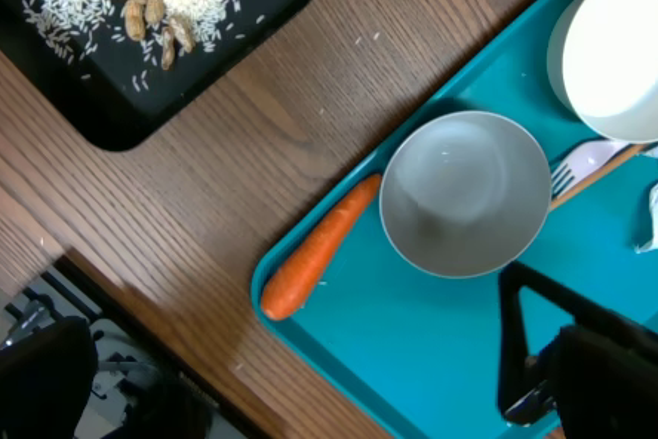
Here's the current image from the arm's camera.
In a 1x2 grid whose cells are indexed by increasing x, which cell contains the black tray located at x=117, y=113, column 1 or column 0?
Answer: column 0
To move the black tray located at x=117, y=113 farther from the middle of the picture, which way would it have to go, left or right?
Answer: left
